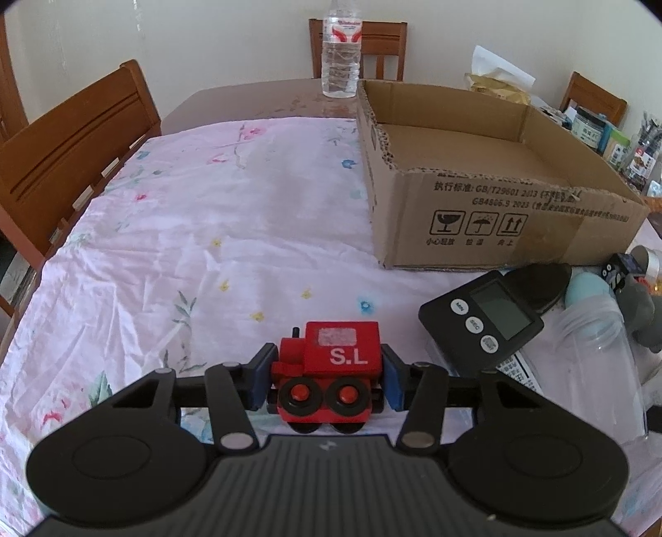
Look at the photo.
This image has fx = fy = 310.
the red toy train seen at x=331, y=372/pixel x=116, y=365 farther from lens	pixel x=116, y=365
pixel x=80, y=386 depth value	14.1 cm
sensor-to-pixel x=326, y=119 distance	38.0 cm
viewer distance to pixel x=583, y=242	18.0 cm
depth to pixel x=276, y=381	12.9 cm
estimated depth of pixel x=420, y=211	16.6 cm
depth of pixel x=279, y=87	53.3 cm
